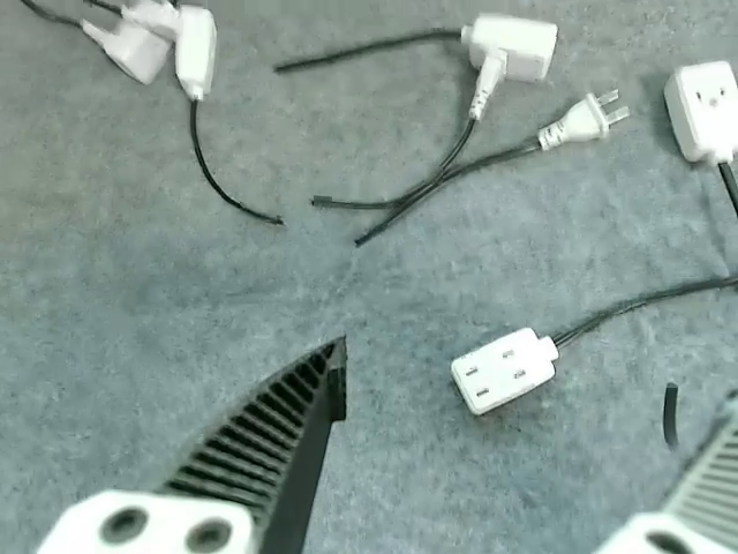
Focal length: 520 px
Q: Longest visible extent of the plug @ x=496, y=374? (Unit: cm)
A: 5.7
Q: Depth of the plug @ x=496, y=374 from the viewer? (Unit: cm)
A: 27.4
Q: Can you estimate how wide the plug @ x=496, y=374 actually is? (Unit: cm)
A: 3.0
